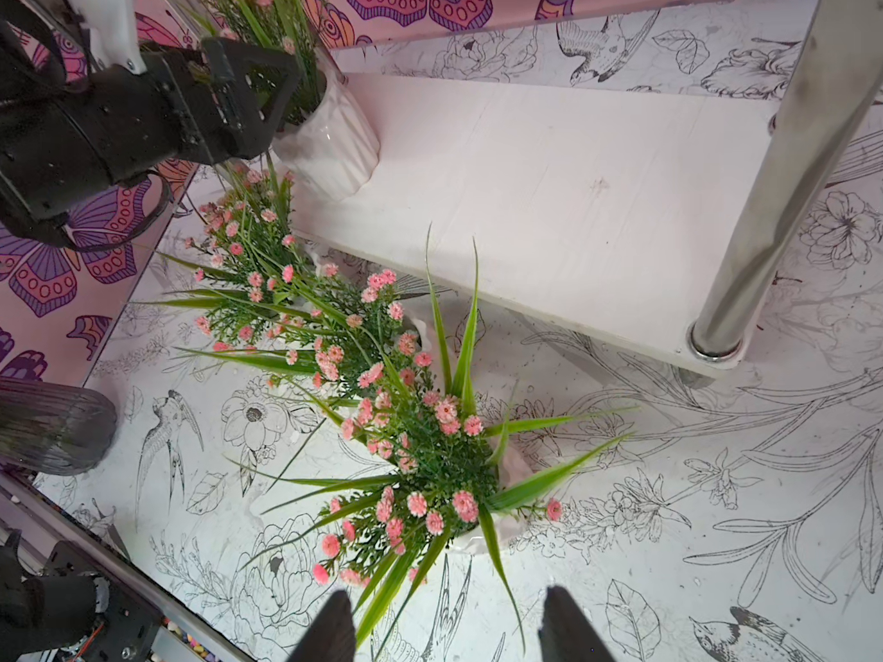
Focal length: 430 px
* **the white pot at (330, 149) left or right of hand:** left
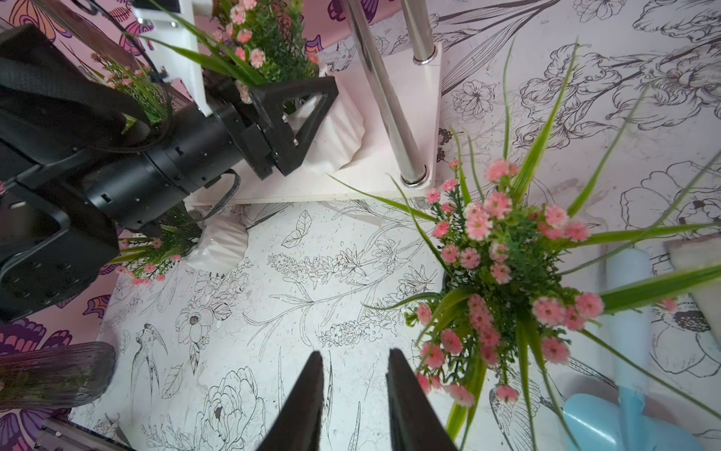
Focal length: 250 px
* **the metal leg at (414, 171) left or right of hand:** right
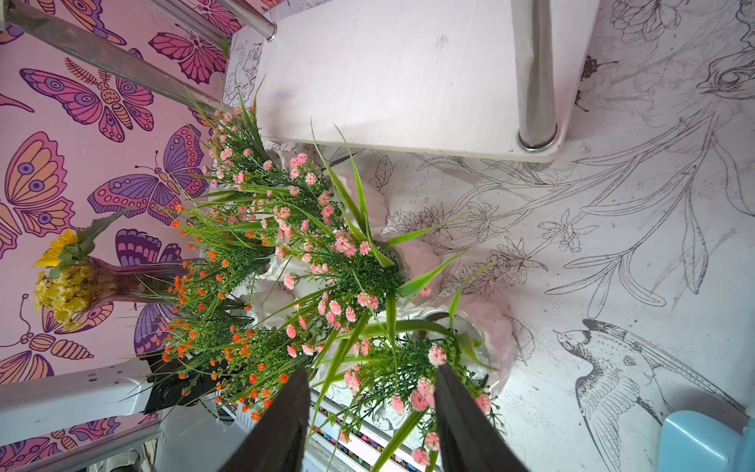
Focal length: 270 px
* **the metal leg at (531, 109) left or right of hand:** right
